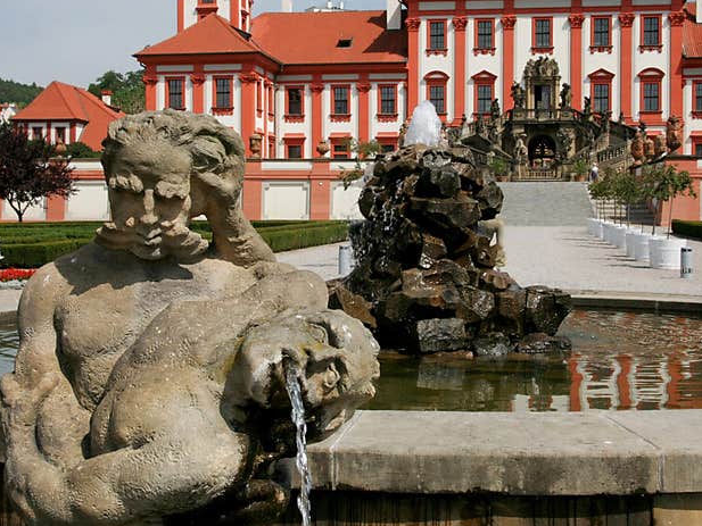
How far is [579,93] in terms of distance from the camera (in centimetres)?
5317

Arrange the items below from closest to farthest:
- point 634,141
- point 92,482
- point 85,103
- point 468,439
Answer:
point 92,482 → point 468,439 → point 634,141 → point 85,103

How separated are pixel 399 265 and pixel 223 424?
19.8ft

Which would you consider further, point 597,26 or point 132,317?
point 597,26

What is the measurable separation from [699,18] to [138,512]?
60.5 m

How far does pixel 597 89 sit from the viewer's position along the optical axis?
52.9 meters

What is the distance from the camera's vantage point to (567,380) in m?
6.56

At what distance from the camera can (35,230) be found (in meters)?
23.7

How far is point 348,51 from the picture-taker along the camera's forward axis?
57594 millimetres

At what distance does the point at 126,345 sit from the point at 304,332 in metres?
0.57

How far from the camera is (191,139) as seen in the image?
2384mm

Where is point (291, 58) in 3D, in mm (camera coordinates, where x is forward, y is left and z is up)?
(57661, 3507, 12174)

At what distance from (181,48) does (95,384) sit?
54525mm

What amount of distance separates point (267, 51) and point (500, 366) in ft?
173

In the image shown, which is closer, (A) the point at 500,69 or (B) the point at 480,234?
(B) the point at 480,234

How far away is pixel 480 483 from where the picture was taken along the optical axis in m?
3.13

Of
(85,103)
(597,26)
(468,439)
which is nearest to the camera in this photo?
(468,439)

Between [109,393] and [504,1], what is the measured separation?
54.0 m

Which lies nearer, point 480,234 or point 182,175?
point 182,175

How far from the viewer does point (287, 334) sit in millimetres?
2001

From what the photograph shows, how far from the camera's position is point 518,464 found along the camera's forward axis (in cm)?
312

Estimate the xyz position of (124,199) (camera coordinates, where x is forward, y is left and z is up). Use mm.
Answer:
(2369, 550, 155)

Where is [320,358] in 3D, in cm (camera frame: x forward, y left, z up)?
(196, 6, -19)
